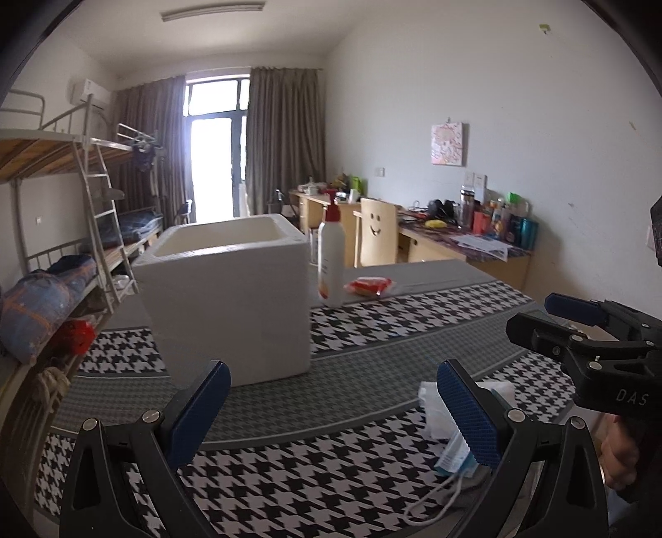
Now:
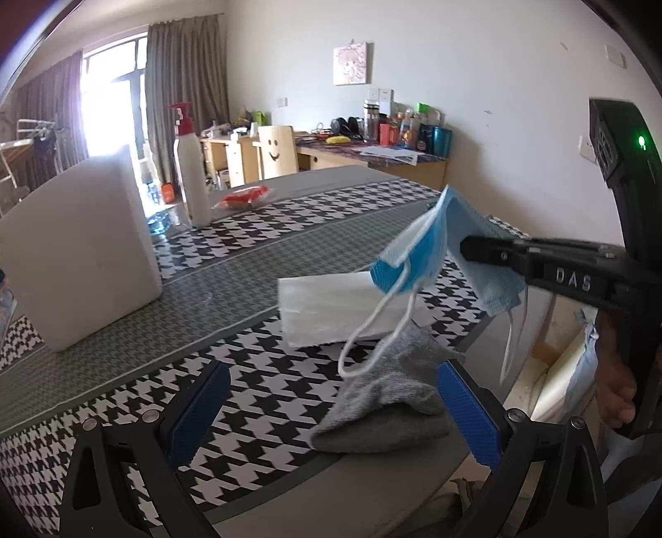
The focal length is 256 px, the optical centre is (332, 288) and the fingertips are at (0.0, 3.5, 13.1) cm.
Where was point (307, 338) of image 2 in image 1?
[445, 431]
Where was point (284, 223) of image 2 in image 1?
[409, 321]
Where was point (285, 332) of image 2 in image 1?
[430, 425]
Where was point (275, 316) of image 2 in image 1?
[414, 408]
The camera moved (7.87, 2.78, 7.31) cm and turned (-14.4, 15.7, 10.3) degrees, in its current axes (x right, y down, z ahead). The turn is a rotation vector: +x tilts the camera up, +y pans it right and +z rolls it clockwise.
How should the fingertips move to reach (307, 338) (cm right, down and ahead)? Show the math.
In image 1: (445, 431)
Lens distortion: too large to triangulate
Depth by eye ≈ 16.9 cm
Right of the camera = (x − centre x) × depth / focal length = (307 − 332) × 16.9 / 256 = -1.7 cm
Down from the camera = (y − centre y) × depth / focal length = (338 − 288) × 16.9 / 256 = 3.3 cm
Offset = (right, down, depth) − fingertips = (-1.7, 3.3, 16.9) − (0.0, 3.5, 13.1) = (-1.7, -0.2, 3.8) cm
Between the fingers? no
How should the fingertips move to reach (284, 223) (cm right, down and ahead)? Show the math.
In image 1: (409, 321)
Lens distortion: too large to triangulate
Depth by eye ≈ 34.7 cm
Right of the camera ≈ -6.9 cm
Down from the camera ≈ -9.2 cm
Offset = (right, down, depth) − fingertips = (-6.9, -9.2, 34.7) − (0.0, 3.5, 13.1) = (-6.9, -12.7, 21.6) cm
Between the fingers? no
